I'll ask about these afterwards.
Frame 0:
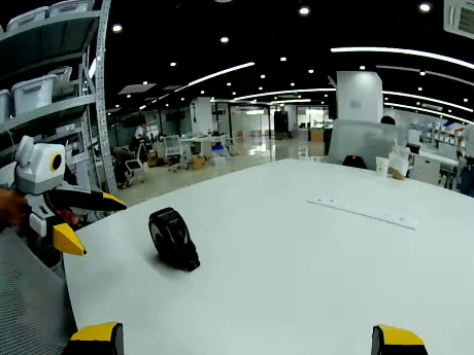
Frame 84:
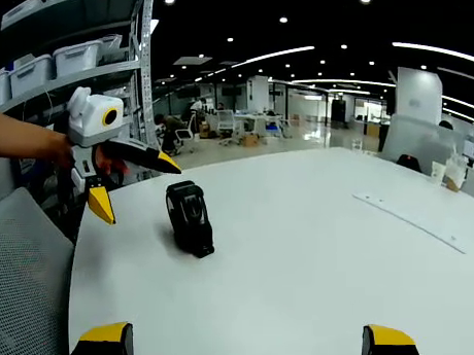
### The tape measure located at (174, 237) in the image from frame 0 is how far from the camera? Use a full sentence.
From the lens, the tape measure located at (174, 237) in the image from frame 0 is about 318mm away.

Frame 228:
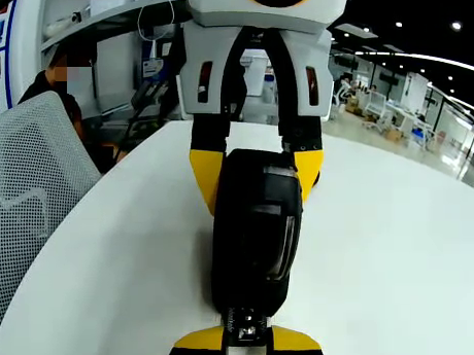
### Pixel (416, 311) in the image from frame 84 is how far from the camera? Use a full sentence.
Pixel (416, 311) in the image from frame 84 lies at roughly 150mm from the camera.

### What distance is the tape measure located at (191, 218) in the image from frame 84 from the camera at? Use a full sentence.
The tape measure located at (191, 218) in the image from frame 84 sits 284mm from the camera.

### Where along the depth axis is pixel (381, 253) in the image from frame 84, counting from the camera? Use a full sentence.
Measured from the camera, pixel (381, 253) in the image from frame 84 is 258mm away.

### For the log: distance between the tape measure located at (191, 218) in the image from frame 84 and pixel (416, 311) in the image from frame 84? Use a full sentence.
Going straight from the tape measure located at (191, 218) in the image from frame 84 to pixel (416, 311) in the image from frame 84 covers 314mm.

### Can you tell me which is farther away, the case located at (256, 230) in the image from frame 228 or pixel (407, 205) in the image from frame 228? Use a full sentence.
Of the case located at (256, 230) in the image from frame 228 and pixel (407, 205) in the image from frame 228, the camera is farther from pixel (407, 205) in the image from frame 228.

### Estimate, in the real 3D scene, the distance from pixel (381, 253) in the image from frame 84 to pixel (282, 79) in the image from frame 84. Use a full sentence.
In the real scene, pixel (381, 253) in the image from frame 84 and pixel (282, 79) in the image from frame 84 are separated by 5826mm, point to point.

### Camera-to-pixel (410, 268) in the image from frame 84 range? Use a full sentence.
Pixel (410, 268) in the image from frame 84 has a depth from the camera of 217mm.

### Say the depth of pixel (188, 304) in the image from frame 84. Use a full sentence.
The camera is separated from pixel (188, 304) in the image from frame 84 by 202mm.

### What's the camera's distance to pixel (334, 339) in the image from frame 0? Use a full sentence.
The camera sees pixel (334, 339) in the image from frame 0 at a depth of 164mm.

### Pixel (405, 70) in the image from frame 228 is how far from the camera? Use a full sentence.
Seen from the camera, pixel (405, 70) in the image from frame 228 lies at a depth of 3641mm.

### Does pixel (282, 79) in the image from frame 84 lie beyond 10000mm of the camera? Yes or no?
no

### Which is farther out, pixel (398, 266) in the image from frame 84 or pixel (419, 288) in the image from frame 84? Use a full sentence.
Of pixel (398, 266) in the image from frame 84 and pixel (419, 288) in the image from frame 84, the camera is farther from pixel (398, 266) in the image from frame 84.

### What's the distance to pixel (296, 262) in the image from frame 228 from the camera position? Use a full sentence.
The range from the camera to pixel (296, 262) in the image from frame 228 is 167mm.

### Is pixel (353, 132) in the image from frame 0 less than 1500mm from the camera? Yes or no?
yes

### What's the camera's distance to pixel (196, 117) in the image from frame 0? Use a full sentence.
Looking through the camera, pixel (196, 117) in the image from frame 0 is about 5494mm away.

